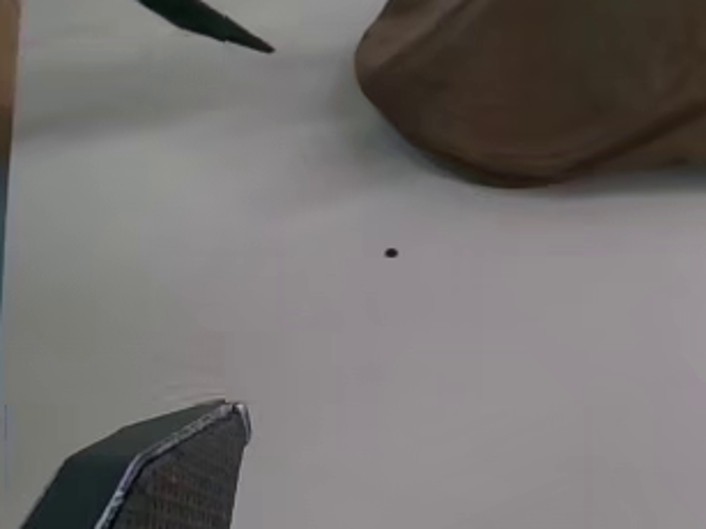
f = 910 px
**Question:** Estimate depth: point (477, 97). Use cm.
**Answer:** About 39.9 cm.

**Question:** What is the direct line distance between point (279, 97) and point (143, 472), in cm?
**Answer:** Roughly 38.4 cm.

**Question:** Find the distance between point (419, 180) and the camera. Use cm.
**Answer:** Its depth is about 39.8 cm.

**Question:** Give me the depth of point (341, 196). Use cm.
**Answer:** About 39.5 cm from the camera.

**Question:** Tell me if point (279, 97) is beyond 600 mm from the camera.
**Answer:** no

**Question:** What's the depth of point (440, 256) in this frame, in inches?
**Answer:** Looks like 14.3 in.

